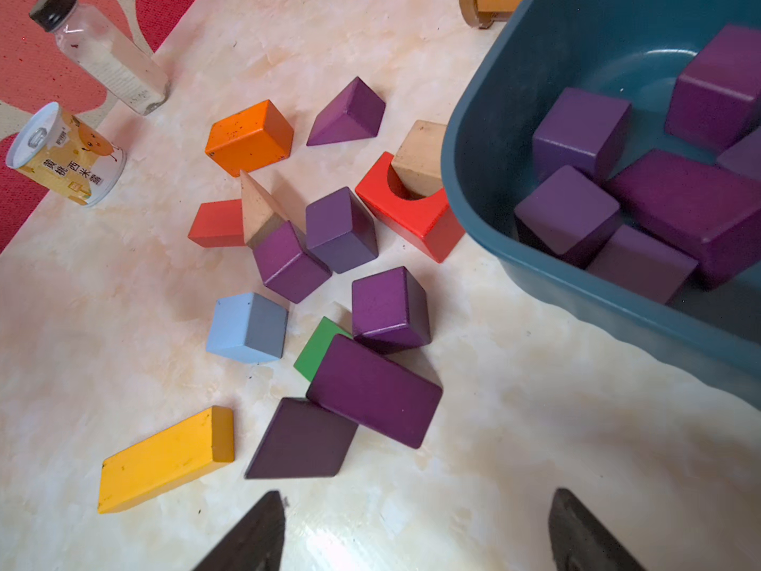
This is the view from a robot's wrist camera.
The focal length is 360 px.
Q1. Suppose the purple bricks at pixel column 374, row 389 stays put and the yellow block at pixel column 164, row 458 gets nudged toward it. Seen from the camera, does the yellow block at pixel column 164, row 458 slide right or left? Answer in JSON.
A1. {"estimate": "right"}

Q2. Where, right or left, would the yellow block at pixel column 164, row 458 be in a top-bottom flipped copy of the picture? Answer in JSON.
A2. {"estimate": "left"}

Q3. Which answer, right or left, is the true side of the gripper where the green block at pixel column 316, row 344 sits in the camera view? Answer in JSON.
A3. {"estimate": "left"}

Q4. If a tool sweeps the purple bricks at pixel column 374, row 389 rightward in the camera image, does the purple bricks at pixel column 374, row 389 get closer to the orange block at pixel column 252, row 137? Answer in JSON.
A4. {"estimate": "no"}

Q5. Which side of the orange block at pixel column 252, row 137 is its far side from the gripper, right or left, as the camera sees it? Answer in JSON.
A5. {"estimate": "left"}

